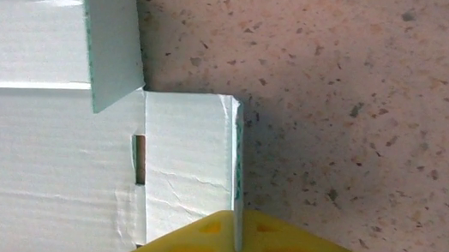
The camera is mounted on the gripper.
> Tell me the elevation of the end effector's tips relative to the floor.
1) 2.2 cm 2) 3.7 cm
2
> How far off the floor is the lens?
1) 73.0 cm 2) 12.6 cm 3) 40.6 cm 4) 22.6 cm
2
